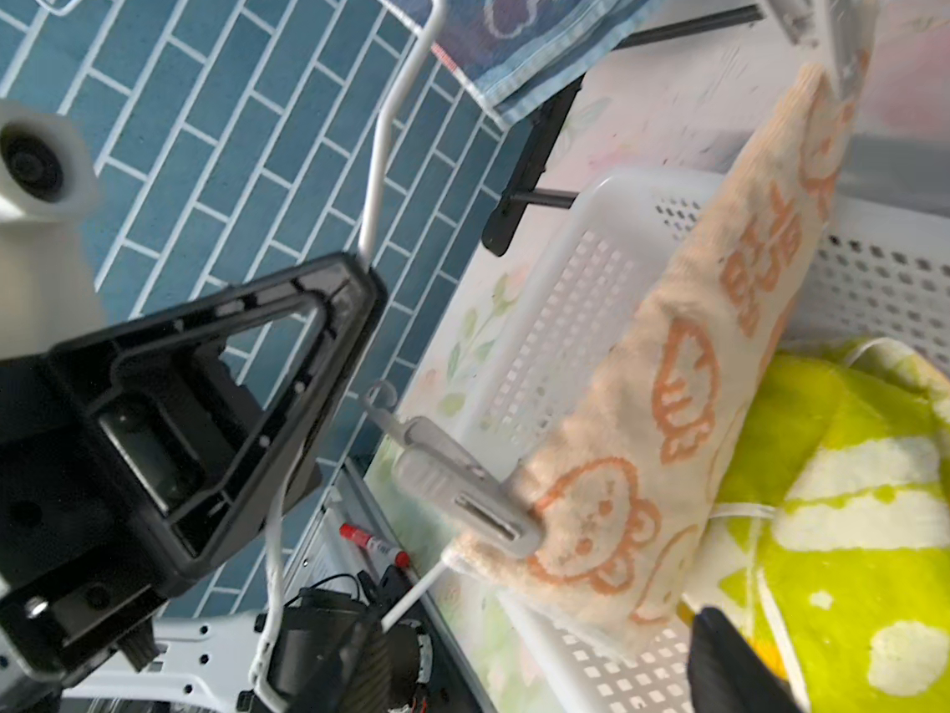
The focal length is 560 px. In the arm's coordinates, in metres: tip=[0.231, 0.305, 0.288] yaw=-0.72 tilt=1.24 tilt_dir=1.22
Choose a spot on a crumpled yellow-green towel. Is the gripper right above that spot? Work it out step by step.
Crumpled yellow-green towel: pixel (869, 530)
Spot straight below the gripper: (945, 701)
Error right in the picture ≈ -0.003 m
Error up in the picture ≈ 0.061 m
Picture right, in the arm's axes = (cos(yaw), sin(yaw)) = (cos(-0.72), sin(-0.72)) = (0.752, -0.659)
Picture up, in the arm's axes = (-sin(yaw), cos(yaw)) = (0.659, 0.752)
Move = error right × picture right + error up × picture up = -0.003 × (0.752, -0.659) + 0.061 × (0.659, 0.752) = (0.038, 0.048) m
Goal = tip + move = (0.231, 0.305) + (0.038, 0.048) = (0.269, 0.353) m
Length of the move = √(0.038² + 0.048²) = 0.061 m
Lined up (within 0.02 m)? 0.061 ≥ 0.02, so no
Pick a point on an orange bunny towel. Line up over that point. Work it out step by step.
Orange bunny towel: pixel (709, 357)
Spot straight below the gripper: (945, 701)
Error right in the picture ≈ -0.005 m
Error up in the picture ≈ 0.095 m
Picture right, in the arm's axes = (cos(yaw), sin(yaw)) = (cos(-0.72), sin(-0.72)) = (0.752, -0.659)
Picture up, in the arm's axes = (-sin(yaw), cos(yaw)) = (0.659, 0.752)
Move = error right × picture right + error up × picture up = -0.005 × (0.752, -0.659) + 0.095 × (0.659, 0.752) = (0.059, 0.075) m
Goal = tip + move = (0.231, 0.305) + (0.059, 0.075) = (0.290, 0.380) m
Length of the move = √(0.059² + 0.075²) = 0.095 m
Lined up already (within 0.02 m)? 0.095 ≥ 0.02, so no
